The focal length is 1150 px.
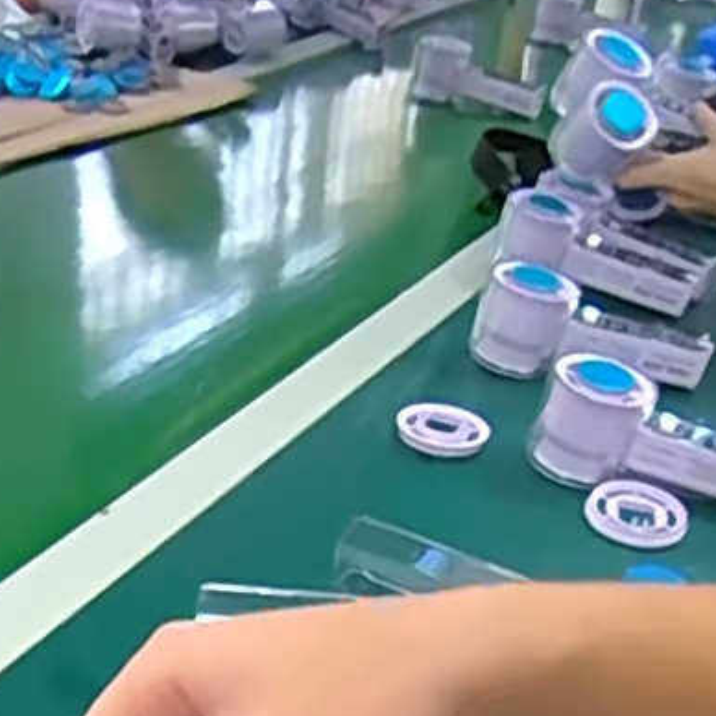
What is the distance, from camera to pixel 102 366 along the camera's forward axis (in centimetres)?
290.6

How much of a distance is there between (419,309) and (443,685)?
573 millimetres

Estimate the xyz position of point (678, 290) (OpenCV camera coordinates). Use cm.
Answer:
(23.0, -4.5, 86.9)

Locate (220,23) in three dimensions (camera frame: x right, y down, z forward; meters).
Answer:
(-0.158, -0.369, 1.364)

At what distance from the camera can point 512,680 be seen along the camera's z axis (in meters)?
0.306

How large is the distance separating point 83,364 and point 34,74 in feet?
5.611

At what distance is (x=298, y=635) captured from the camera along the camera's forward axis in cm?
31.1

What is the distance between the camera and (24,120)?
1116 mm

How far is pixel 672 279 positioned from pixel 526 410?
225 millimetres

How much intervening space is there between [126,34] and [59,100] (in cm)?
17.0

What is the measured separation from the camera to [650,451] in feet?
2.124

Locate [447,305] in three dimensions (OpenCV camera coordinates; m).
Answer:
(0.064, -0.035, 0.858)

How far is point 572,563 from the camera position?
0.615 m

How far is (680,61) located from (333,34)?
0.420 m

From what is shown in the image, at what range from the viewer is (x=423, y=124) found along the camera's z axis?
4.444 feet

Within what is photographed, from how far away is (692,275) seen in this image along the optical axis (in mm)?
891

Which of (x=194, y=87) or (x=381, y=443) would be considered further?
(x=194, y=87)

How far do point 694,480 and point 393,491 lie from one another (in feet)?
0.542

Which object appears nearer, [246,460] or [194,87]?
[246,460]

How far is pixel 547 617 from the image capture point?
0.315 meters
